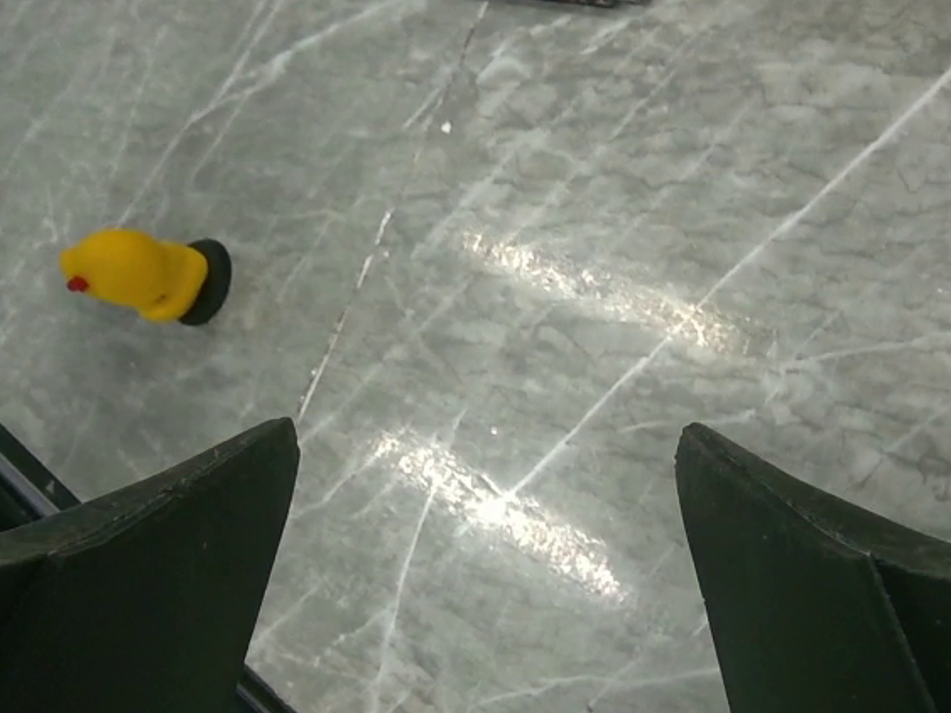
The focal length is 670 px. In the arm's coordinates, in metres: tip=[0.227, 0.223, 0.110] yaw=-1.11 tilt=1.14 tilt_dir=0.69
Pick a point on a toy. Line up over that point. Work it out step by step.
Toy: at (166, 279)
Going straight down, the gripper lands at: (619, 461)
Error right in the image ≈ -0.210 m
Error up in the image ≈ 0.090 m
Image right, in the arm's axes = (cos(yaw), sin(yaw)) = (cos(-1.11), sin(-1.11)) = (0.445, -0.896)
Image up, in the arm's axes = (-sin(yaw), cos(yaw)) = (0.896, 0.445)
Move = error right × image right + error up × image up = -0.210 × (0.445, -0.896) + 0.090 × (0.896, 0.445) = (-0.013, 0.228) m
New position = tip + move = (0.227, 0.223) + (-0.013, 0.228) = (0.214, 0.451) m
Distance to move = √((-0.013)² + 0.228²) = 0.228 m
Lined up to begin with (within 0.02 m)? 0.228 ≥ 0.02, so no
